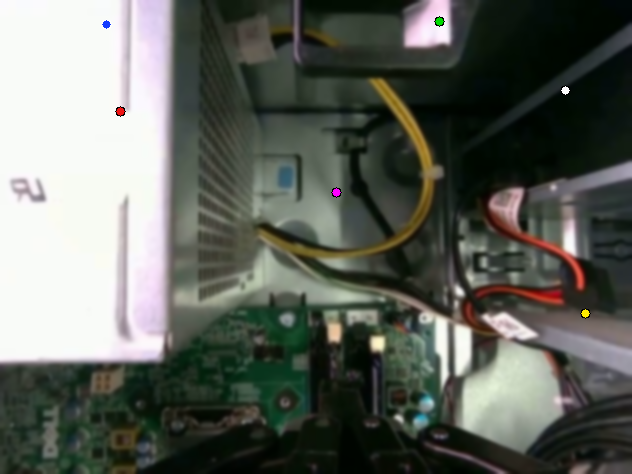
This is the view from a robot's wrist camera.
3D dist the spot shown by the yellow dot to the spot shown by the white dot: 3.1 inches
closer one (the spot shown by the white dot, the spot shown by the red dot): The spot shown by the red dot
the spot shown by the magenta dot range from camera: 8.7 inches
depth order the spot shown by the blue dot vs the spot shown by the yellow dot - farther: The spot shown by the yellow dot
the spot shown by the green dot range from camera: 2.8 inches
